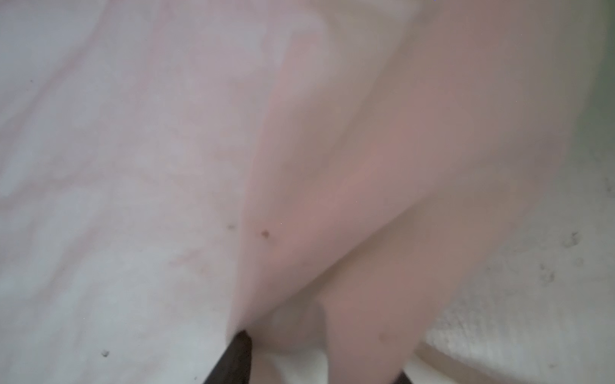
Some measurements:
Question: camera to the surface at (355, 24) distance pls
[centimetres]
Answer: Around 10.4 centimetres.

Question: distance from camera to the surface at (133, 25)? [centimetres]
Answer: Somewhere near 11.5 centimetres.

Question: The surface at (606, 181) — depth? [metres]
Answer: Depth: 0.095 metres.

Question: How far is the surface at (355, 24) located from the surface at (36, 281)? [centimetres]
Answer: It's about 19.1 centimetres.

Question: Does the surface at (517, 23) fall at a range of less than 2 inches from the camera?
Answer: No.

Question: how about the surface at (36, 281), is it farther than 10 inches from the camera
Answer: No.

